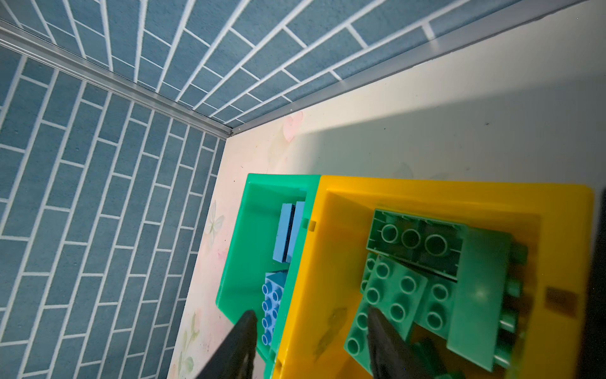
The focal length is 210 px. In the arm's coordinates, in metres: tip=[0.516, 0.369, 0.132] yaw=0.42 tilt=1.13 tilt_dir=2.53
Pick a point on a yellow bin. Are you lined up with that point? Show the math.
Yellow bin: pixel (543, 213)
Where the gripper would land if lowered vertically: (394, 313)
Error right in the picture ~ 0.084 m
Error up in the picture ~ 0.031 m
Picture right, in the arm's axes = (cos(yaw), sin(yaw)) = (cos(0.42), sin(0.42)) = (0.913, 0.408)
Picture up, in the arm's axes = (-sin(yaw), cos(yaw)) = (-0.408, 0.913)
Move = error right * picture right + error up * picture up = 0.084 * (0.913, 0.408) + 0.031 * (-0.408, 0.913) = (0.064, 0.063) m
Target = tip + move = (0.516, 0.369) + (0.064, 0.063) = (0.580, 0.432) m
Length of the move = sqrt(0.064**2 + 0.063**2) = 0.090 m
Lined up (within 0.02 m)? 0.090 >= 0.02, so no
